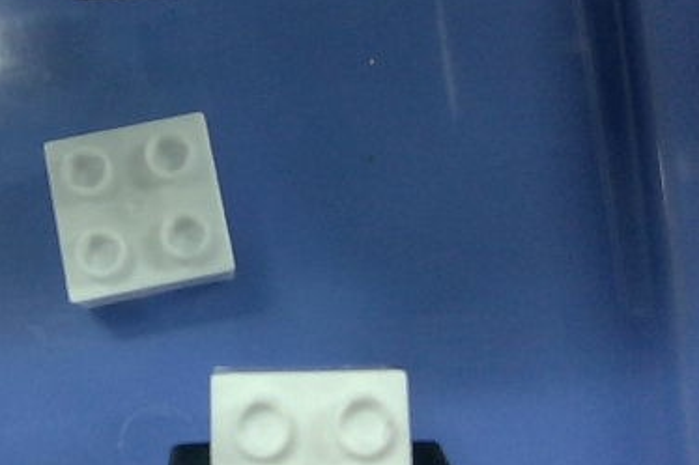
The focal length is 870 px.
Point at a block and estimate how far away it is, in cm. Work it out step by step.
Location: (135, 193)
Edges: (121, 127), (154, 292)
Apparent size = √((154 - 121)² + (292 - 127)²) = 168 px
True size ≈ 3.3 cm
Depth = focal length × true size / apparent size = 870 × 3.3 / 168 = 17.1 cm
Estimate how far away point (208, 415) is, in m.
0.179
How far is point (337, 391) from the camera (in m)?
0.141
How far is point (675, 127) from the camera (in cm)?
18.7
